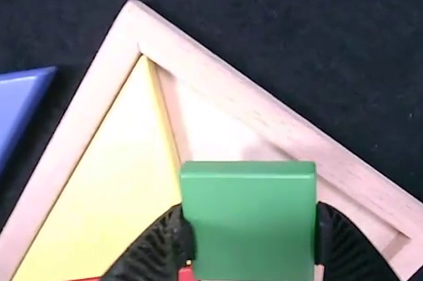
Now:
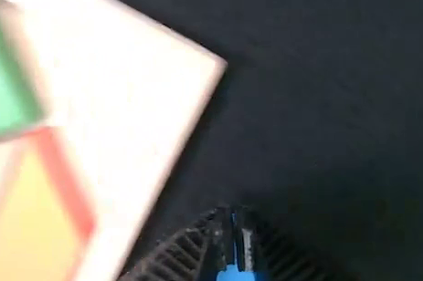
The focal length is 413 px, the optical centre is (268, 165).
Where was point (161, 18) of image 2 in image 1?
[392, 173]
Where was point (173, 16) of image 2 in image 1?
[402, 173]
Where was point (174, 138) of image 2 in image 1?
hidden
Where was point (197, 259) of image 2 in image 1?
on the gripper
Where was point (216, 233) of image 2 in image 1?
out of view
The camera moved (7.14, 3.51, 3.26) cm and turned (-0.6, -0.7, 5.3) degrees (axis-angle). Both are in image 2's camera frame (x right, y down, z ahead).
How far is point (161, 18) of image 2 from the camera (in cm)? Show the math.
Same point in image 1: (392, 173)
Lens distortion: small
Corrected for the turn = (392, 173) rotated by (0.6, 0.7, -5.3) degrees = (398, 157)
Shift in x = 398 − 161 = 237 px
Pixels from centre = 398 − 268 = 130 px
Depth = (focal length × move right − pixels from centre × move ahead) ÷ shift = (413 × 7.14 − 130 × 3.26) ÷ 237 = (2948.82 − 423.8) ÷ 237 = 2525.02 ÷ 237 = 10.7 cm
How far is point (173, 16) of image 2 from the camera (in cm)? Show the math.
Same point in image 1: (402, 173)
Lens distortion: small
Corrected for the turn = (402, 173) rotated by (0.6, 0.7, -5.3) degrees = (408, 156)
Shift in x = 408 − 173 = 235 px
Pixels from centre = 408 − 268 = 140 px
Depth = (focal length × move right − pixels from centre × move ahead) ÷ shift = (413 × 7.14 − 140 × 3.26) ÷ 235 = (2948.82 − 456.4) ÷ 235 = 2492.42 ÷ 235 = 10.6 cm
